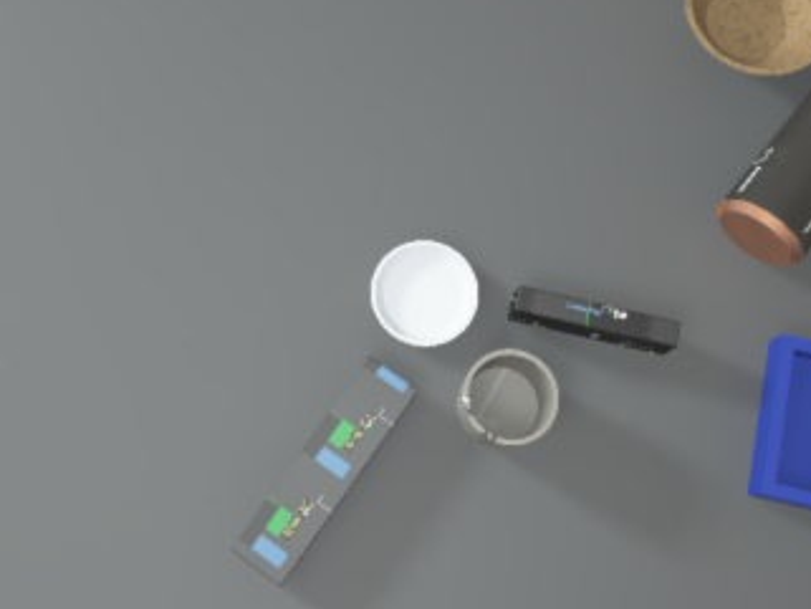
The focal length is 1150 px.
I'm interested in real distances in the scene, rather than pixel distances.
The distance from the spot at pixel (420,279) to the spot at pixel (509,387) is 7.8 centimeters.
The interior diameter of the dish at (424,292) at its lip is 5.6 centimeters.
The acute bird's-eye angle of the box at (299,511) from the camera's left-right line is 55°.
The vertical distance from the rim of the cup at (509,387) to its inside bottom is 3.6 centimeters.
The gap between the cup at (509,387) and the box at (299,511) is 2.2 centimeters.
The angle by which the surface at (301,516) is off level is 0°.
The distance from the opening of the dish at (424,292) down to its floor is 0.8 centimeters.
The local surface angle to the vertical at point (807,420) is 90°.
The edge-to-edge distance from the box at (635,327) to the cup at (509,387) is 2.4 centimeters.
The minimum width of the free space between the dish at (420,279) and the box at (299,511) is 1.9 centimeters.
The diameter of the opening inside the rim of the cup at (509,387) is 4.5 centimeters.
